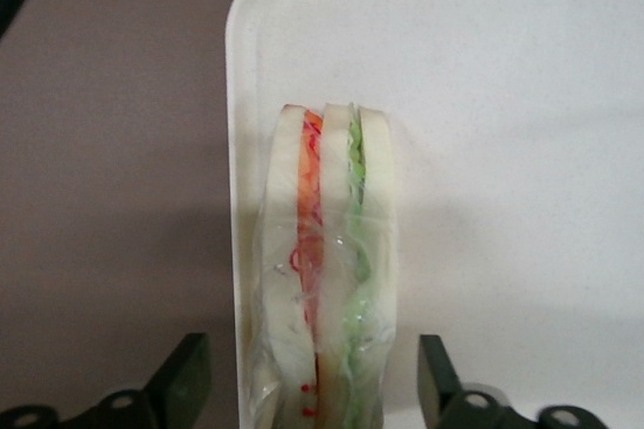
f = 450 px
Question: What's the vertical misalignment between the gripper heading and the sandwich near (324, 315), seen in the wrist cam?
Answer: Up: 19 millimetres

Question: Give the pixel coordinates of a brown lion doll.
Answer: I'd need a view that shows the brown lion doll, and this one doesn't.

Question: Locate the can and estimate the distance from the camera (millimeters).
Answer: There isn't a can in this view.

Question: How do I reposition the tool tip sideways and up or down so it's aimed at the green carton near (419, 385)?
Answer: This image doesn't seem to have a green carton in it.

